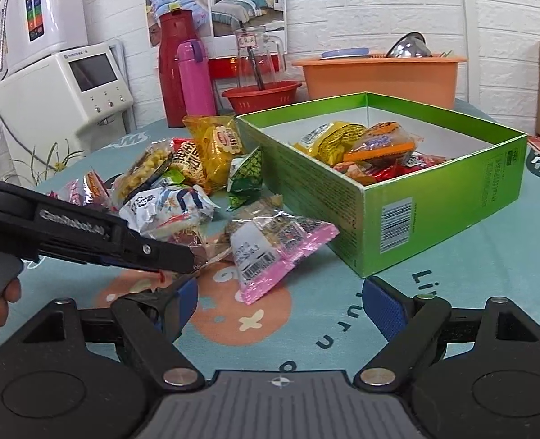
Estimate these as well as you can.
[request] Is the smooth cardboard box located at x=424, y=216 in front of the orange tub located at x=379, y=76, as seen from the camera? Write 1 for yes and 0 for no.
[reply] 1
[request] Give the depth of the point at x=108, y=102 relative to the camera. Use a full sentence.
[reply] From where the picture was taken, the point at x=108, y=102 is about 81.4 centimeters away.
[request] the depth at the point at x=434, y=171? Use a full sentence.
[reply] The point at x=434, y=171 has a depth from the camera of 20.5 centimeters.
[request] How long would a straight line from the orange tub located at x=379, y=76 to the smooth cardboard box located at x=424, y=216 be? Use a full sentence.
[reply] The real-world distance between the orange tub located at x=379, y=76 and the smooth cardboard box located at x=424, y=216 is approximately 37.6 centimeters.
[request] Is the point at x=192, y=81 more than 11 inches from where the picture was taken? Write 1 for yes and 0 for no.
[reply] 1
